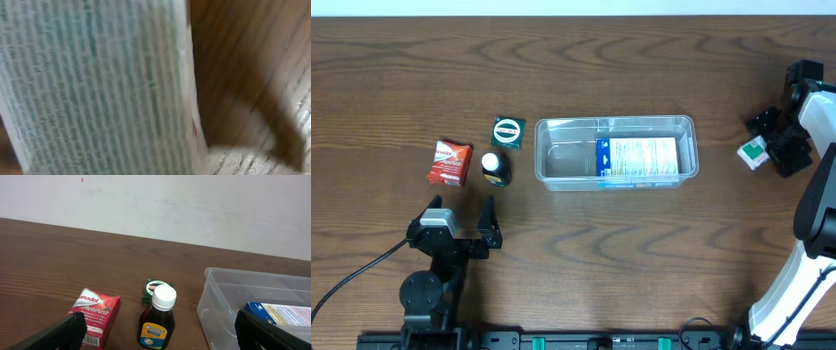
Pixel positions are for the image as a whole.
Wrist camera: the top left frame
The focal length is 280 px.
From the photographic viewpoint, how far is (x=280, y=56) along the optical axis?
86mm

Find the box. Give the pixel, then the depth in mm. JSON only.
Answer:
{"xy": [96, 91], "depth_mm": 74}

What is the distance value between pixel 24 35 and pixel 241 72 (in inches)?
2.48

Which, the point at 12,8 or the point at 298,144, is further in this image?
the point at 298,144

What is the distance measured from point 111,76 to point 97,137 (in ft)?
0.058

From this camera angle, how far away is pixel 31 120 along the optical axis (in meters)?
0.077

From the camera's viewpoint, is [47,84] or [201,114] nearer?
[47,84]

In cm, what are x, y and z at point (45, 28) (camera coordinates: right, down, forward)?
(-2.6, -1.4, 7.0)

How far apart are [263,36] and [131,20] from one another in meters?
0.043

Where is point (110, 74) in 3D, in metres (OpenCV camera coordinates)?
(-0.011, -0.003, 0.073)

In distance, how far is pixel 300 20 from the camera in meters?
0.082

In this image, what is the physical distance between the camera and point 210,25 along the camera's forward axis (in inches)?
3.34

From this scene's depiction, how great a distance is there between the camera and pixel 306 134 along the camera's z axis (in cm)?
9.3

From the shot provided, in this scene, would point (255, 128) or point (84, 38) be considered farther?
point (255, 128)

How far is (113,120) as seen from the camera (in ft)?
0.250

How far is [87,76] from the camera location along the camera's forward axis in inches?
2.87

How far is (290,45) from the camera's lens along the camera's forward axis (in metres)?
0.084
